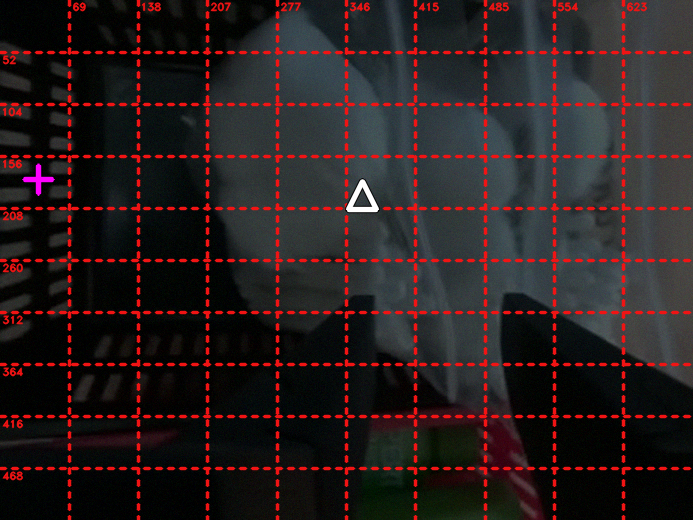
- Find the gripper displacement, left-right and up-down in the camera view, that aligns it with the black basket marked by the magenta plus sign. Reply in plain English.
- 0.104 metres left and 0.014 metres up, then it's aligned.
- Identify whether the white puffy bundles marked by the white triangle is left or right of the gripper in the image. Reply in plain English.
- Looks like left.
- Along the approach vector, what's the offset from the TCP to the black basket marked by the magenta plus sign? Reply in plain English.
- 0.053 metres from the fingertips.
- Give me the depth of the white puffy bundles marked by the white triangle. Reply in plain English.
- 0.134 metres from the camera.
